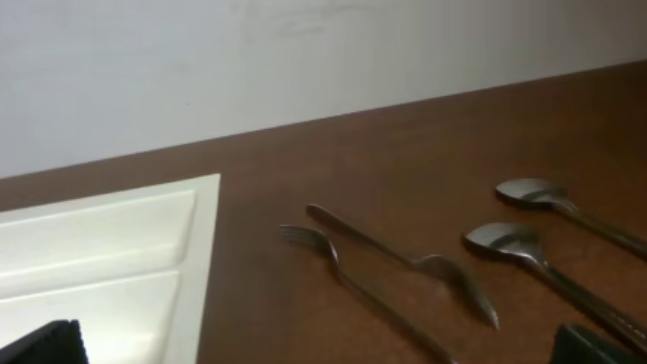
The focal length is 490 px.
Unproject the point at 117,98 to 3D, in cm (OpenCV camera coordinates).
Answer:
(-24.6, -10.0, 57.1)

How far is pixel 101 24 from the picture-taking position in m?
0.528

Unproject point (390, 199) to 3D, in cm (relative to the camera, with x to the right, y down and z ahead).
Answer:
(6.0, 1.6, 44.5)

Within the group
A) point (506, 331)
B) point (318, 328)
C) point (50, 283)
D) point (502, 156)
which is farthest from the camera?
point (502, 156)

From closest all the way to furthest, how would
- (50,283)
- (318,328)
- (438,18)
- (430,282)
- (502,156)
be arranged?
(318,328) < (430,282) < (50,283) < (502,156) < (438,18)

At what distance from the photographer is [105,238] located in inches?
16.26

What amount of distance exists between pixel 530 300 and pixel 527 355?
4.7cm

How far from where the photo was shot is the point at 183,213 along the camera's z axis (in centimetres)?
40.9

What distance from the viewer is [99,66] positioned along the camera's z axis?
0.549 metres

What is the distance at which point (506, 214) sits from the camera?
40.4 centimetres

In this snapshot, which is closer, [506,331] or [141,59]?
[506,331]

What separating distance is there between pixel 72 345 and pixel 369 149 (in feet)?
1.510

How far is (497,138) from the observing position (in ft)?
1.702

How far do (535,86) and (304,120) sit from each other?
0.300 m

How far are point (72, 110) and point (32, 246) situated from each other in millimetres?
217

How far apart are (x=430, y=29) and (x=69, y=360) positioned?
56.6cm

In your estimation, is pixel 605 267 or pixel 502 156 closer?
pixel 605 267

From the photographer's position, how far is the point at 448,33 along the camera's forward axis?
0.587m

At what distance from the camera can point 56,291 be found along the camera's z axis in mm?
317

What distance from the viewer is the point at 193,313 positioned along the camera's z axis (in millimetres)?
283

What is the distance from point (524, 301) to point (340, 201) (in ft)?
0.608

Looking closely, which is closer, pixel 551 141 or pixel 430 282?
pixel 430 282

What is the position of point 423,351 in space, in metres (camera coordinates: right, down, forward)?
(0.060, 0.102, 0.299)
